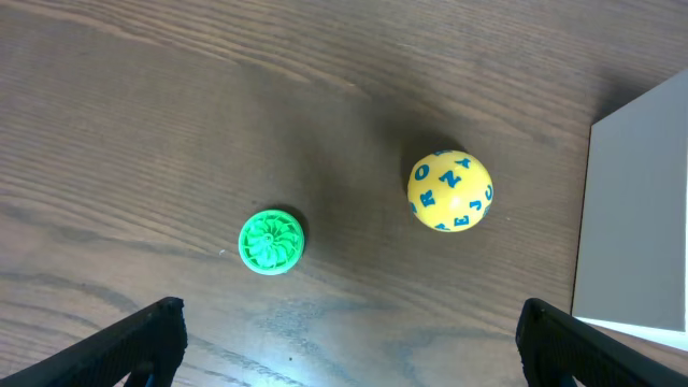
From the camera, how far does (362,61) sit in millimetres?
348

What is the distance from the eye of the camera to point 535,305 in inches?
3.60

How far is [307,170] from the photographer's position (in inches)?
12.51

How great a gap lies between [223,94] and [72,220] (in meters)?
0.172

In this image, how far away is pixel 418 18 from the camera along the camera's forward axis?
0.363 metres

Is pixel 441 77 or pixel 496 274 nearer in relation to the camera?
pixel 496 274

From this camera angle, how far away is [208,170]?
0.314m

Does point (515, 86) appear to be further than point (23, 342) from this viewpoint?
Yes

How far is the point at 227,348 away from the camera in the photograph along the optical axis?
278 millimetres

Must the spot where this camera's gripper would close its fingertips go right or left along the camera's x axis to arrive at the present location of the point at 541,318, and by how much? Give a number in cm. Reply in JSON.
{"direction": "right", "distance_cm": 5.0}

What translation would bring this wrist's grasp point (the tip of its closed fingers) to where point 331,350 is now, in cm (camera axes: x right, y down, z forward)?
(-1.1, 9.3, 18.6)

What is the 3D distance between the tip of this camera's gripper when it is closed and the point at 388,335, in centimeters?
21.0

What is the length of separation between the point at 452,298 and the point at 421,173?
0.112 m

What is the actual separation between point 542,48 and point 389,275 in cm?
28.3

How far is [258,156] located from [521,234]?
247 millimetres

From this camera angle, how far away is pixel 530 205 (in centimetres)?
31.7

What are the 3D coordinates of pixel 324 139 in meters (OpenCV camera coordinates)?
(-0.021, -0.051, 0.326)

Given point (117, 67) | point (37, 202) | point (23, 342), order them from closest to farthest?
point (23, 342), point (37, 202), point (117, 67)

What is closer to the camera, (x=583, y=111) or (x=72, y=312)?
(x=72, y=312)

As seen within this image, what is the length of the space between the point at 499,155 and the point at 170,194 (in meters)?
0.303

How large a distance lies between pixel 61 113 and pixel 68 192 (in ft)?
0.260

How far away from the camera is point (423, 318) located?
290mm

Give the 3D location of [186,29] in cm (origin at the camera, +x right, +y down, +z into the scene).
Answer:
(-16.2, -16.7, 35.0)

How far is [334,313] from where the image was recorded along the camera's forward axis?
28.8 cm

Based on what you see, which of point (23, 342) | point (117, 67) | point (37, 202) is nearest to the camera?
point (23, 342)

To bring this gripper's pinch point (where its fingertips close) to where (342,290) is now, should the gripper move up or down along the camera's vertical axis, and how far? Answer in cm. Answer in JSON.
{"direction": "down", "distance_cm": 4.7}

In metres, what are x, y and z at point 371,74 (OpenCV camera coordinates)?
(0.024, -0.118, 0.345)
